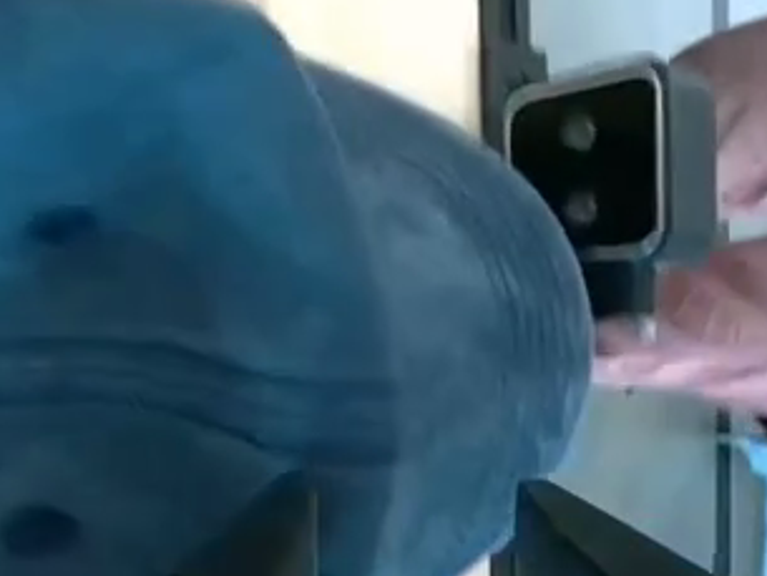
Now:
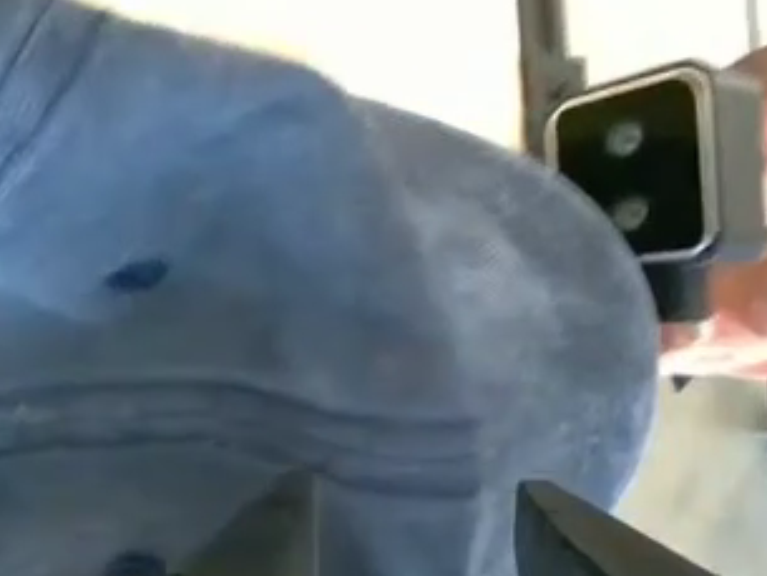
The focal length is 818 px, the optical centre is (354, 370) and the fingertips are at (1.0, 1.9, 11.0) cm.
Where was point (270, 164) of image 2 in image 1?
[204, 112]
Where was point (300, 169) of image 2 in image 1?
[236, 120]
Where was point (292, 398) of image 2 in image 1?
[219, 360]
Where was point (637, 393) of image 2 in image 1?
[569, 381]
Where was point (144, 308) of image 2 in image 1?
[67, 261]
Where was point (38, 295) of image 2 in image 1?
out of view
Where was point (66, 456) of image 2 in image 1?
out of view
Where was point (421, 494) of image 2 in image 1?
[340, 461]
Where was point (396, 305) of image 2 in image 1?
[327, 267]
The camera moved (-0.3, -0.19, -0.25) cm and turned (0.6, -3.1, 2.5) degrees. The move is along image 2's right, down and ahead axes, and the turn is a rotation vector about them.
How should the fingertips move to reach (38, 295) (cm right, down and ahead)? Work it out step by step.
Same point in image 1: out of view, so can't triangulate
Depth ~ 11.9 cm
Right of the camera = (x - centre x) * depth / focal length = (38 - 354) * 11.9 / 818 = -4.6 cm
Down from the camera = (y - centre y) * depth / focal length = (295 - 370) * 11.9 / 818 = -1.1 cm
From the fingertips = (right, down, depth) - fingertips = (-4.6, -1.1, 11.9) - (1.0, 1.9, 11.0) = (-5.6, -3.0, 0.9) cm
Between the fingers? no
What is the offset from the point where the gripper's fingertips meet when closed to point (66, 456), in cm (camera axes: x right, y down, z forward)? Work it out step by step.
Same point in image 1: out of view, so can't triangulate
Depth ~ 12.4 cm
Right of the camera = (x - centre x) * depth / focal length = (66 - 354) * 12.4 / 818 = -4.4 cm
Down from the camera = (y - centre y) * depth / focal length = (456 - 370) * 12.4 / 818 = 1.3 cm
From the fingertips = (right, down, depth) - fingertips = (-4.4, 1.3, 12.4) - (1.0, 1.9, 11.0) = (-5.4, -0.6, 1.4) cm
Between the fingers? no
